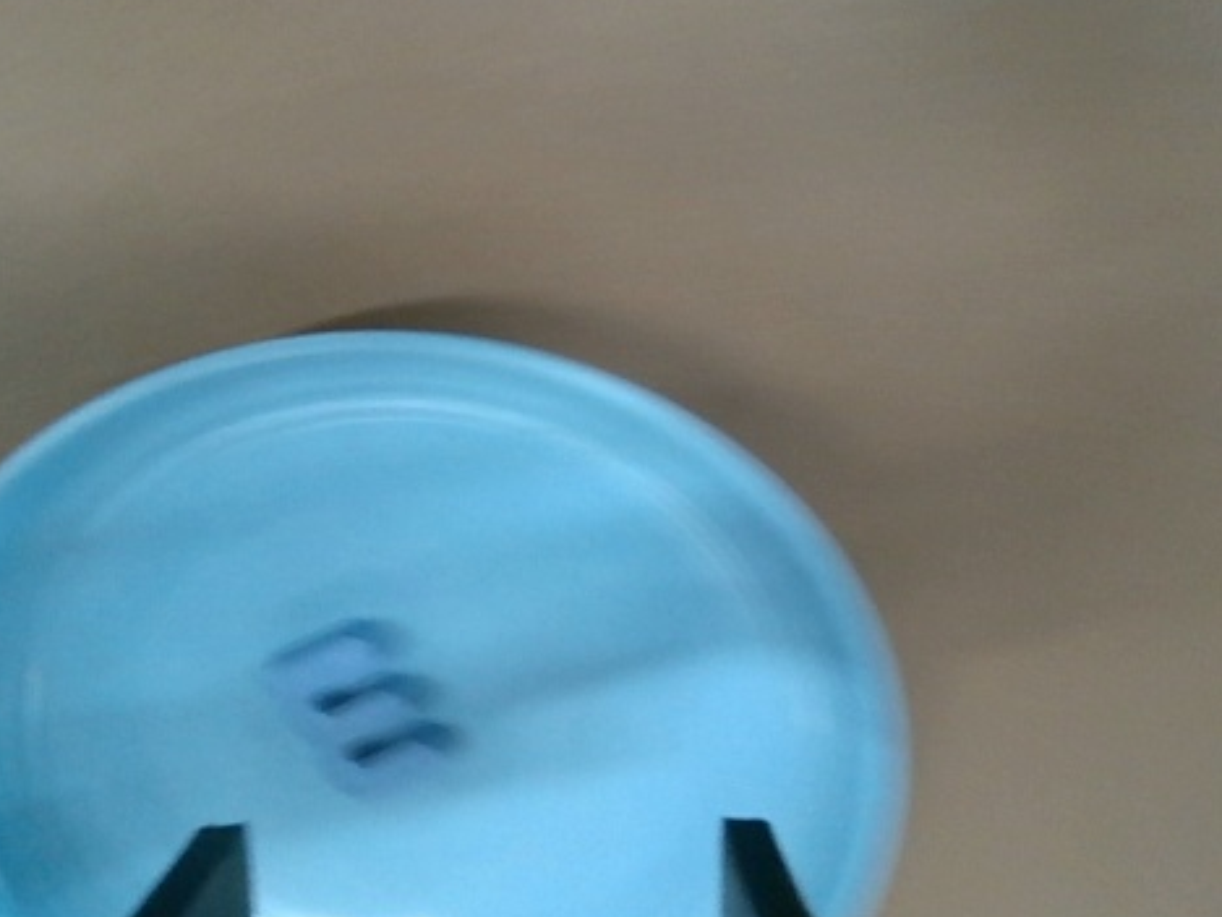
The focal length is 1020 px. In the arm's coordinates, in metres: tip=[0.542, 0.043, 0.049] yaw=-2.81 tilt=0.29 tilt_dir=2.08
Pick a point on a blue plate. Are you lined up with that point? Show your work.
Blue plate: at (434, 610)
Where the gripper would land: (488, 679)
Error right in the image: about -0.010 m
Error up in the image: about 0.016 m
Image right, in the arm's axes = (cos(yaw), sin(yaw)) = (cos(-2.81), sin(-2.81)) = (-0.946, -0.326)
Image up, in the arm's axes = (-sin(yaw), cos(yaw)) = (0.326, -0.946)
Move = error right * image right + error up * image up = -0.010 * (-0.946, -0.326) + 0.016 * (0.326, -0.946) = (0.015, -0.012) m
Goal = tip + move = (0.542, 0.043) + (0.015, -0.012) = (0.557, 0.031) m
Distance to move = sqrt(0.015^2 + (-0.012)^2) = 0.019 m
Lined up (within 0.02 m)? 0.019 < 0.02, so yes
